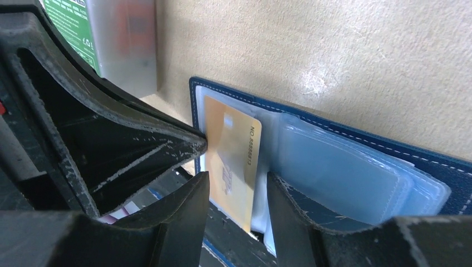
What forward advance puts the fingertips level with the tan-gold credit card at 233,129 (mm)?
Answer: 24 mm
how far from the green label at 66,11 are the gripper tips right now
(Unit: mm)
Answer: 158 mm
Does the ray from the fingers go within 30 mm of the tan-gold credit card at 233,129?
Answer: yes
